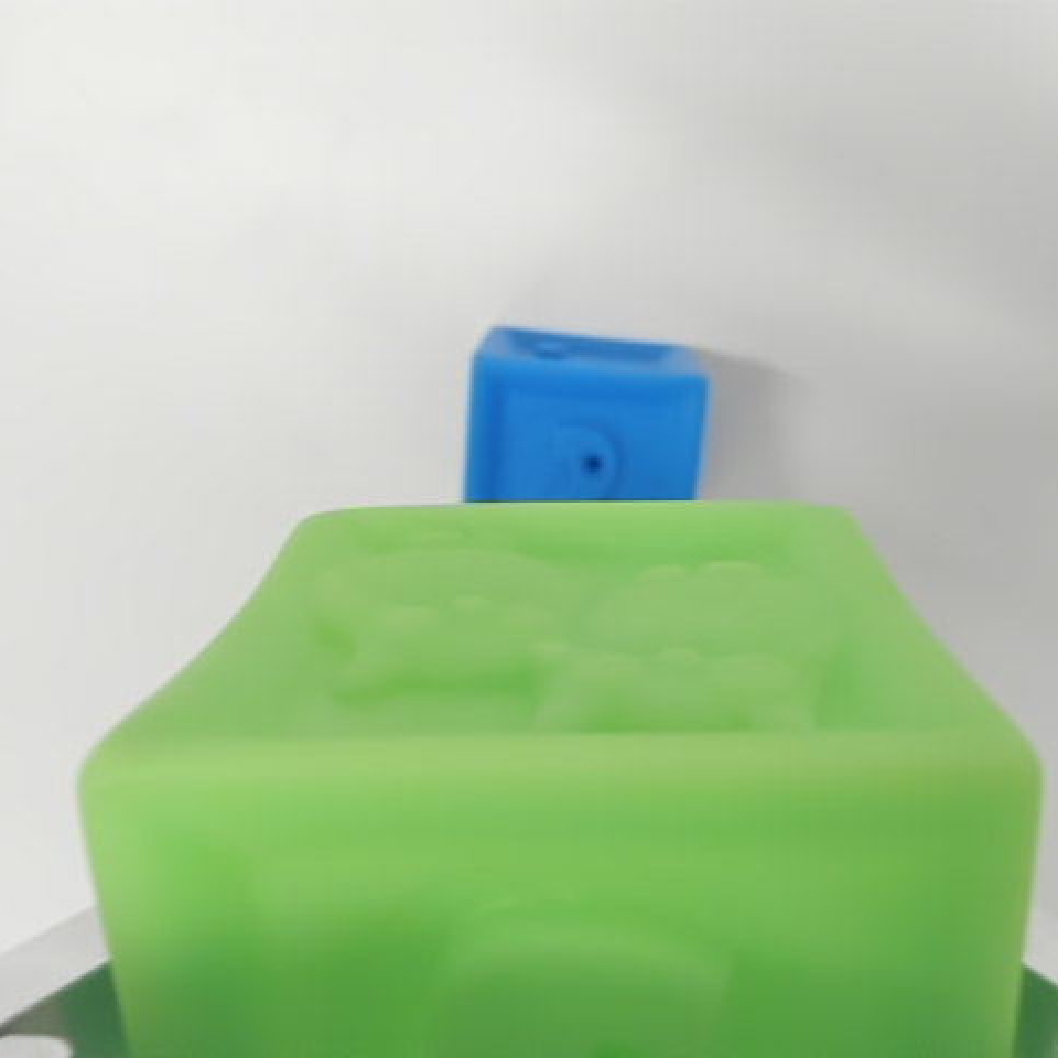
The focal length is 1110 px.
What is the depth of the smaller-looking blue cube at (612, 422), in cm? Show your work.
Real size ≈ 5.4 cm
Endpoints: (467, 413), (703, 428)
Size in pixels = sqrt((703 - 467)^2 + (428 - 413)^2) = 236 px
Depth = focal length * real size / size in pixels = 1110 * 5.4 / 236 = 25.4 cm
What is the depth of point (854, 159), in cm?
28.9
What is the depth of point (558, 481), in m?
0.260
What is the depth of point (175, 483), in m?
0.314
